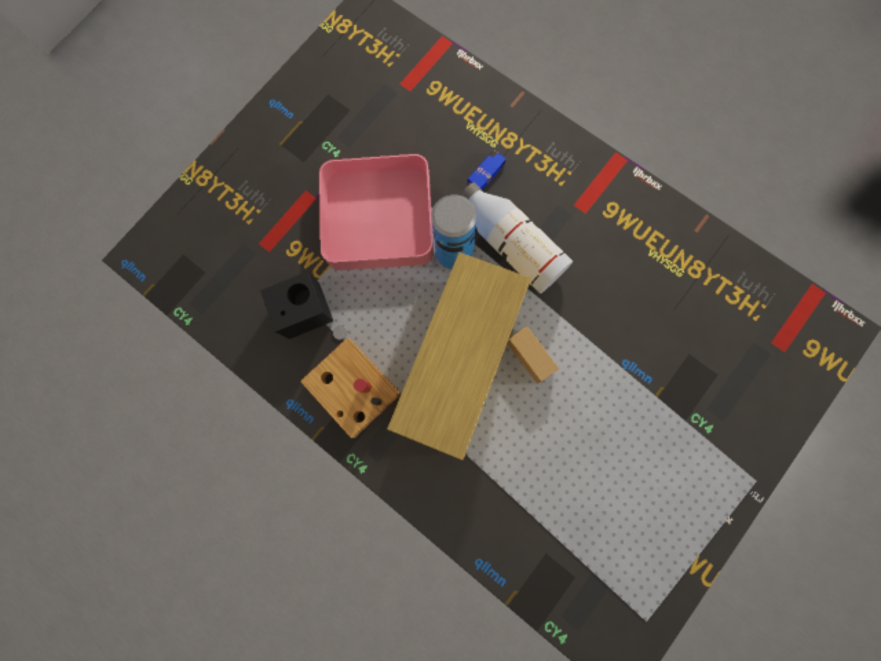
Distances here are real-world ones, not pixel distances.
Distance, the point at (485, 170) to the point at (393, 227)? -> Approximately 0.158 meters.
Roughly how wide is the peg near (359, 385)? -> Approximately 0.016 meters.
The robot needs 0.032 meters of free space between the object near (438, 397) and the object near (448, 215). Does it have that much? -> No.
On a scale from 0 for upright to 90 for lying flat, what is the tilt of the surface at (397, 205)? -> Approximately 90 deg.
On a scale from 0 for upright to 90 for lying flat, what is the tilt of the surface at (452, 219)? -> Approximately 90 deg.
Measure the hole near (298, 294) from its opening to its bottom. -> Approximately 0.034 meters.
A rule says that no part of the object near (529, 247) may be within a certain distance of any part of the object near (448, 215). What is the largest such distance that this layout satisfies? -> Approximately 0.012 meters.
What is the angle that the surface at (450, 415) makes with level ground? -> Approximately 0 deg.
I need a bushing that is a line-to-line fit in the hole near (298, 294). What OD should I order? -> Approximately 0.030 meters.
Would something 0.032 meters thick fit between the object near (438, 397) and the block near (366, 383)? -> No.
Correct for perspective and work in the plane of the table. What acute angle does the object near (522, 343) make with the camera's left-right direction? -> Approximately 55 deg.
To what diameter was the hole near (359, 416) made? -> Approximately 0.016 meters.
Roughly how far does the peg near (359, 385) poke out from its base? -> Approximately 0.039 meters.
